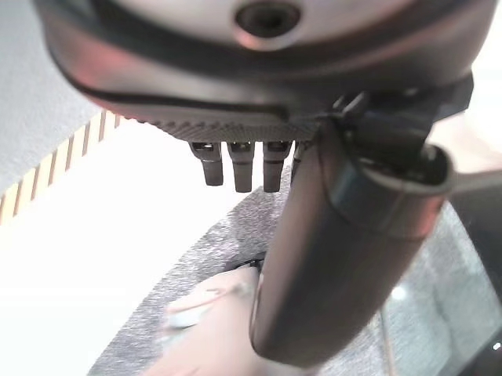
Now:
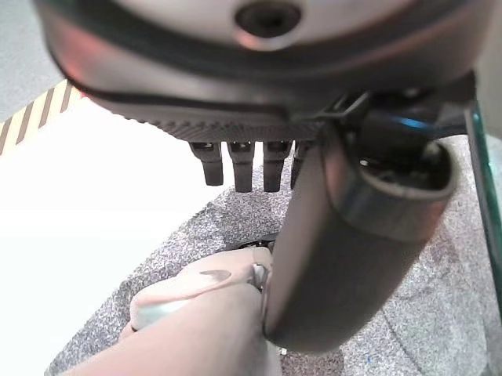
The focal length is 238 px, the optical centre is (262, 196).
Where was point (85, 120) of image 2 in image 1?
[103, 162]
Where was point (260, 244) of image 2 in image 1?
[252, 262]
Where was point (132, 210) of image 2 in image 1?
[147, 238]
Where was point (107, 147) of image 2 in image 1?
[124, 185]
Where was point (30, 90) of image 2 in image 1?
[54, 138]
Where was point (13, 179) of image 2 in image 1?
[48, 217]
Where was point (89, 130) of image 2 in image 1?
[108, 171]
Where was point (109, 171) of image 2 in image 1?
[126, 206]
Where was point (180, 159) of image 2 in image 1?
[184, 191]
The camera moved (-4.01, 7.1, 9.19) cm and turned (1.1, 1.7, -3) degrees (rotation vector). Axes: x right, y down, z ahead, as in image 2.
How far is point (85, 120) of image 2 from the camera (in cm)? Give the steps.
Match in image 1: (103, 162)
Lens distortion: small
Without the rotation = (103, 162) rotated by (-1.1, -1.7, 3) degrees = (95, 157)
Shift in y = 157 - 120 = 37 px
Pixels from centre = 157 - 196 = -39 px
Depth = (focal length * move down - pixels from centre * move ahead) / shift = (238 * 7.1 - (-39) * 9.19) / 37 = (1689.8 - (-358.41)) / 37 = 2048.21 / 37 = 55.4 cm
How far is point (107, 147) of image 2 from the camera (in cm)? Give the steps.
Match in image 1: (124, 185)
Lens distortion: small
Without the rotation = (124, 185) rotated by (-1.1, -1.7, 3) degrees = (115, 182)
Shift in y = 182 - 147 = 35 px
Pixels from centre = 182 - 196 = -14 px
Depth = (focal length * move down - pixels from centre * move ahead) / shift = (238 * 7.1 - (-14) * 9.19) / 35 = (1689.8 - (-128.66)) / 35 = 1818.46 / 35 = 52.0 cm
